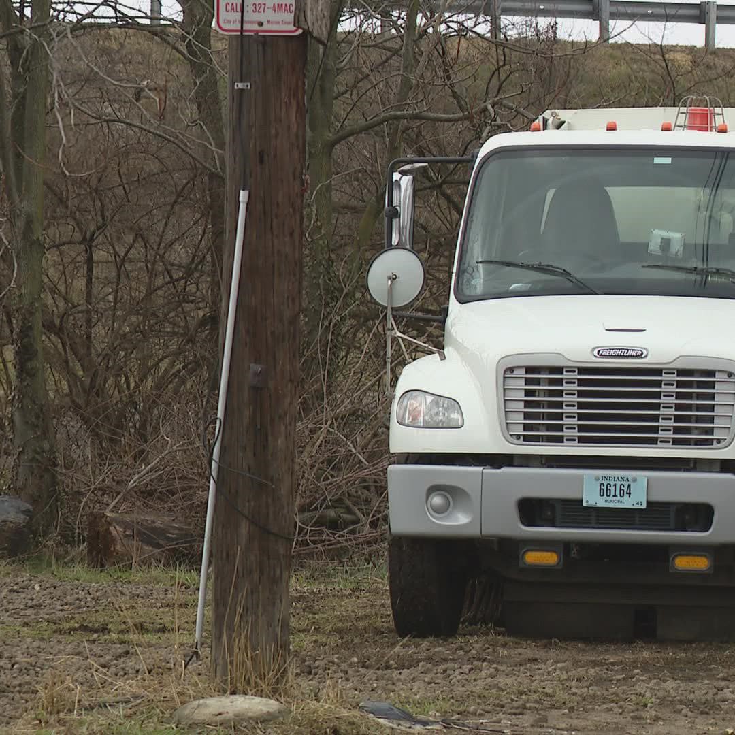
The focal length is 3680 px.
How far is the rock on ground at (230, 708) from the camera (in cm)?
1262.5
